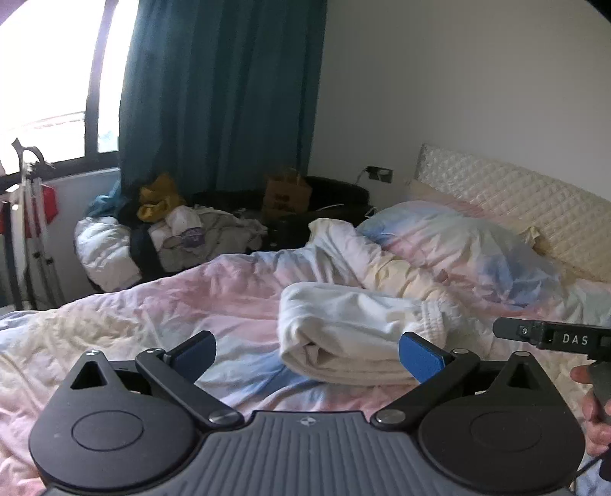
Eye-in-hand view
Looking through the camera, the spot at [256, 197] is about 1.947 m away.
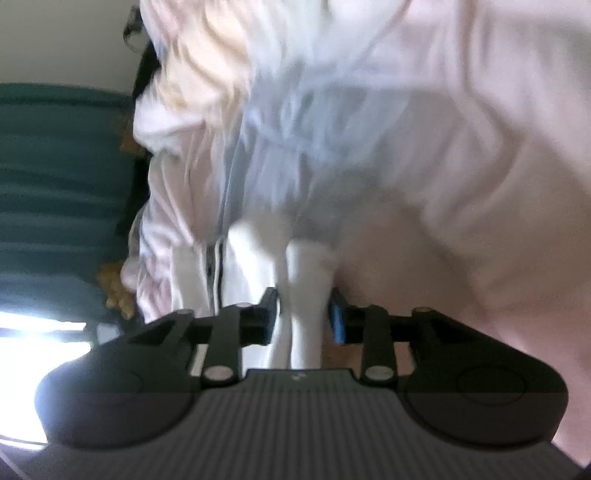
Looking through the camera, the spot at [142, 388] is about 0.046 m away.
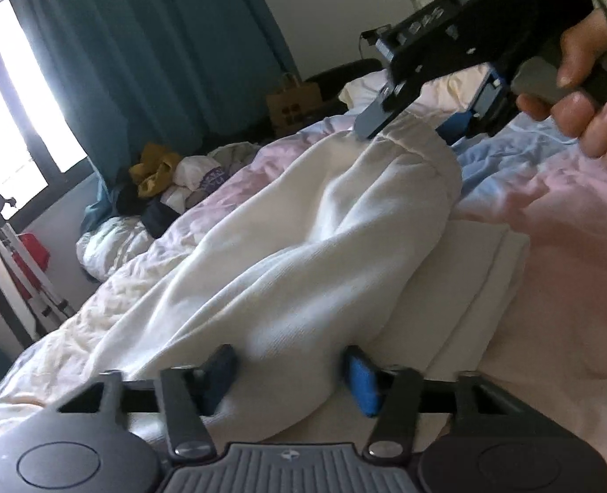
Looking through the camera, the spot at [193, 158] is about 1.146 m away.
